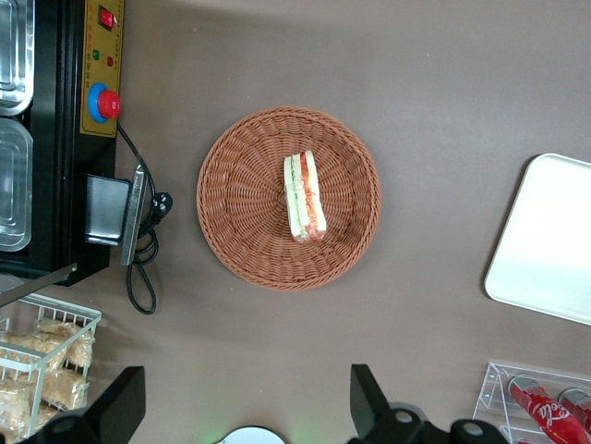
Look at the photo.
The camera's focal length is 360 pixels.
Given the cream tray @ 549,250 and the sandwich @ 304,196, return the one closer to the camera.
The sandwich.
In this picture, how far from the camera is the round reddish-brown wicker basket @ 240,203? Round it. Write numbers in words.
Sixty-one centimetres.
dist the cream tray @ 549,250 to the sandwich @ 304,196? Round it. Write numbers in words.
Forty-five centimetres.
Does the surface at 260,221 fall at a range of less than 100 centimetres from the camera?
Yes.
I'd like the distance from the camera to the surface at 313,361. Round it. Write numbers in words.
Sixty-seven centimetres.
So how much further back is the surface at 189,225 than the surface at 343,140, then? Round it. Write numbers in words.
Eight centimetres.
